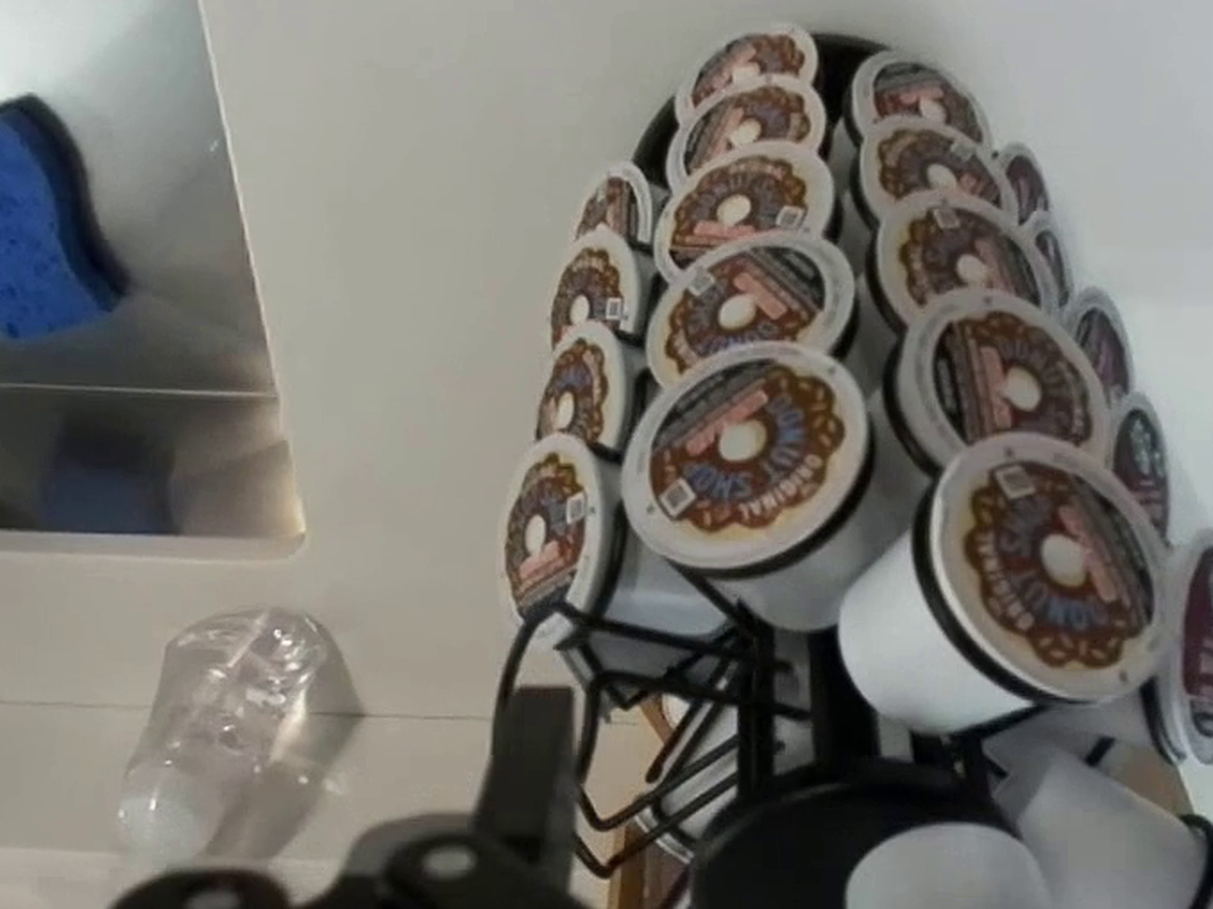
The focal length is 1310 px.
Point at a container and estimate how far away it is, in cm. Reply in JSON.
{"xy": [759, 496], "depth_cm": 24.3}
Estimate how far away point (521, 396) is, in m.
0.577
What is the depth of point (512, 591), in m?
0.308
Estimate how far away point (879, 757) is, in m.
0.245
